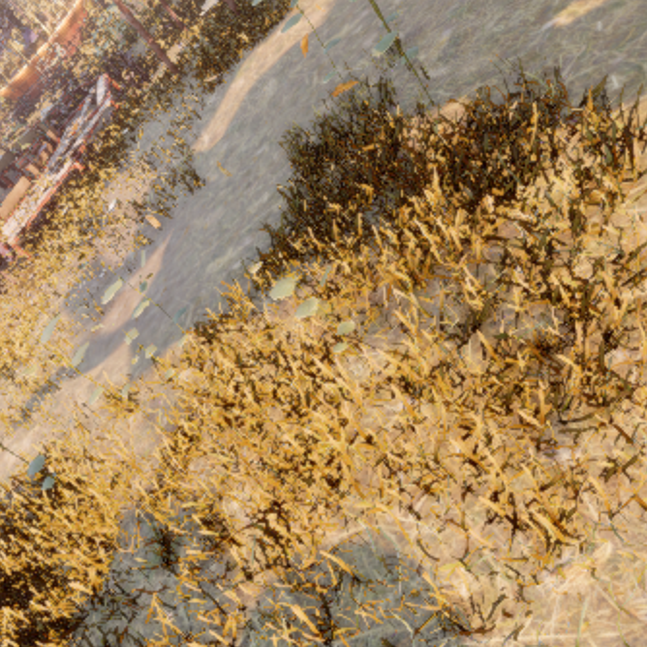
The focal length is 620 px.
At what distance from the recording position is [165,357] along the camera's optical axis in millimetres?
8829

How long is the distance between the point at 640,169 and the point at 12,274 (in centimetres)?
1675

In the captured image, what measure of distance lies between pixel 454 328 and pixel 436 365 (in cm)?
38

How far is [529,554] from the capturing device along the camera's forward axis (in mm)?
4096

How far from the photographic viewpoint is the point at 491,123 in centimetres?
687

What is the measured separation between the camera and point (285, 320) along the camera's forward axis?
23.9 ft

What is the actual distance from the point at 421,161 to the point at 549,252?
2.61m

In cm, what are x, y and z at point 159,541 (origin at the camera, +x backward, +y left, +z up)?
(-598, 168, -224)

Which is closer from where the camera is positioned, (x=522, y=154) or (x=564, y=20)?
(x=522, y=154)

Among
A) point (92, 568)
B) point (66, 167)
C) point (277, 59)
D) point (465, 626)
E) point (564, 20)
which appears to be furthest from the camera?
point (66, 167)

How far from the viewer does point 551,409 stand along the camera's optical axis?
4.70 metres

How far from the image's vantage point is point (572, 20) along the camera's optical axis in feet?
25.3

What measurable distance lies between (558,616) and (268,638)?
2366 millimetres

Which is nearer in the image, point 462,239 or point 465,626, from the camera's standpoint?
point 465,626

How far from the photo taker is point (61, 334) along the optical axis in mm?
12994

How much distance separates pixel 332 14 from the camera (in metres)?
12.9

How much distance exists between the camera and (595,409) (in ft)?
14.9

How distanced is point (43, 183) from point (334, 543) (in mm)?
17924

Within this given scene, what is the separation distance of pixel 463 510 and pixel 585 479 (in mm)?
935

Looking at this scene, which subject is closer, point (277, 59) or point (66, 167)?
point (277, 59)

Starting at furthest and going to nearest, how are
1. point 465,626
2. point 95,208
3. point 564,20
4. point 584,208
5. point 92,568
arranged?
1. point 95,208
2. point 564,20
3. point 92,568
4. point 584,208
5. point 465,626

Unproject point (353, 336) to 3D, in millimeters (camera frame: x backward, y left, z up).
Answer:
(-6558, -296, -177)

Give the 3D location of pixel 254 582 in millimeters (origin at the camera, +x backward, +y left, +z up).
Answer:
(-5275, 624, -2352)
